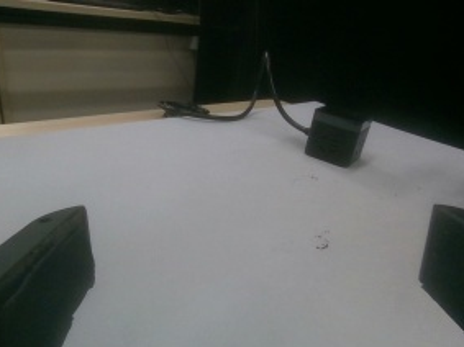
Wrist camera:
Input: Guess how far the cube at column 336, row 135 is from the lens. Report lengths in meters.
Output: 0.415
Input: the cube at column 336, row 135 broader than 0.09 m
Output: Nope.
